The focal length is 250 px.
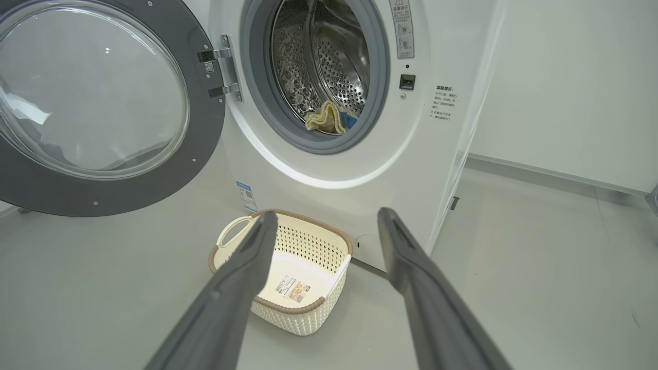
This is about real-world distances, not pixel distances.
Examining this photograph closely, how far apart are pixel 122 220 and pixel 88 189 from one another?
20.77 inches

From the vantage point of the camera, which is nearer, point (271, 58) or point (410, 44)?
point (410, 44)

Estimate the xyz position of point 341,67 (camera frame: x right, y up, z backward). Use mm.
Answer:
(37, 340, -743)

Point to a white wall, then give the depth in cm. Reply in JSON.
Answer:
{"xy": [576, 87], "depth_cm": 74.6}

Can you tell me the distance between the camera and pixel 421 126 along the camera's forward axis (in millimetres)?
393

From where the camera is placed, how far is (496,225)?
791 mm

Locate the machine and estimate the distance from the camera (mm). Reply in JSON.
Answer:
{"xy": [421, 169], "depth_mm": 431}

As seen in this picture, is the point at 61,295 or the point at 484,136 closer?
the point at 61,295

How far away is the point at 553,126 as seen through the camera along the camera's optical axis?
826mm

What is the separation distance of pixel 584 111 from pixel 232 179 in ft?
4.151

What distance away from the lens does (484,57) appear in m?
0.315

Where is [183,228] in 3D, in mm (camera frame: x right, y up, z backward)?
(-481, -148, -844)

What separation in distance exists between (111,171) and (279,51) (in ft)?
1.444

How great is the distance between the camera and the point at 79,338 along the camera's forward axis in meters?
0.545

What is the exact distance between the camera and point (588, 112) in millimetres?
761

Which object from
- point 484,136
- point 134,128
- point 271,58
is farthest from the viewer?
point 484,136

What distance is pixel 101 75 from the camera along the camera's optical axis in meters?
0.400

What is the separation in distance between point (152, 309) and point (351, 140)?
61.7cm

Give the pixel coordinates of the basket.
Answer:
[226,239]

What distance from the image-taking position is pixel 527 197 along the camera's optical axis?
909 mm
